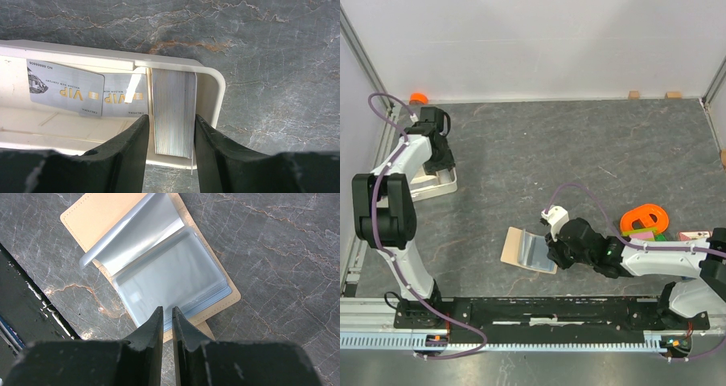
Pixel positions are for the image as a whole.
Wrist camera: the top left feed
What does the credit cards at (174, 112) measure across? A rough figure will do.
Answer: 3cm
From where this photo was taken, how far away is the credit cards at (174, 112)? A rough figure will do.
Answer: 14cm
